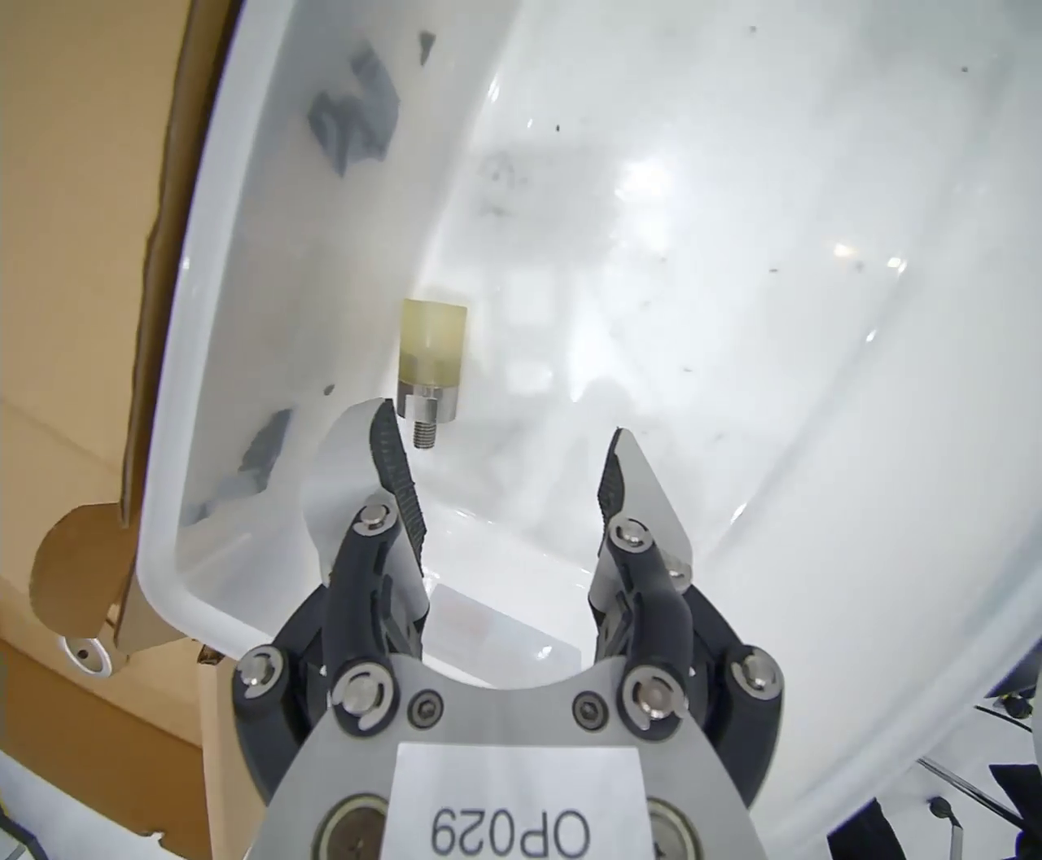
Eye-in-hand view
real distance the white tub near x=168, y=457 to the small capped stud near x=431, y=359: 0.085m
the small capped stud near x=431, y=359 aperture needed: 0.024m
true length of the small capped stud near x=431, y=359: 0.058m
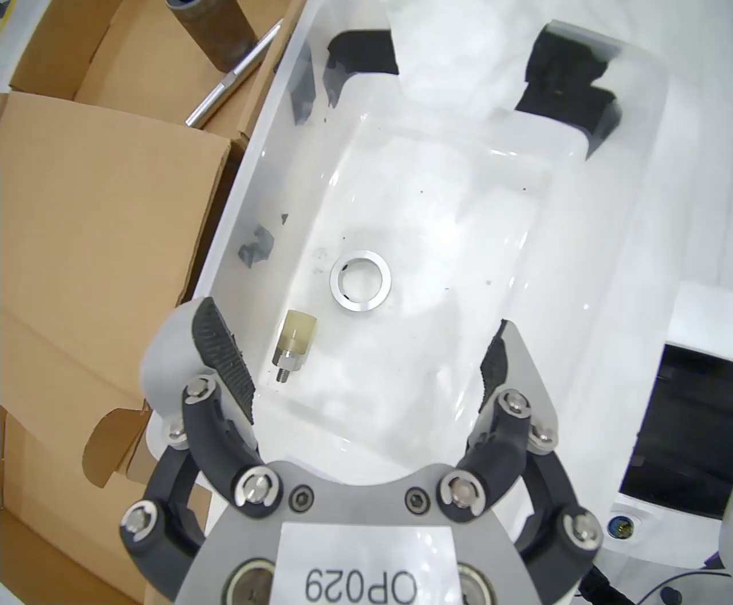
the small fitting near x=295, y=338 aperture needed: 0.025m
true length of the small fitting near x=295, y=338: 0.059m
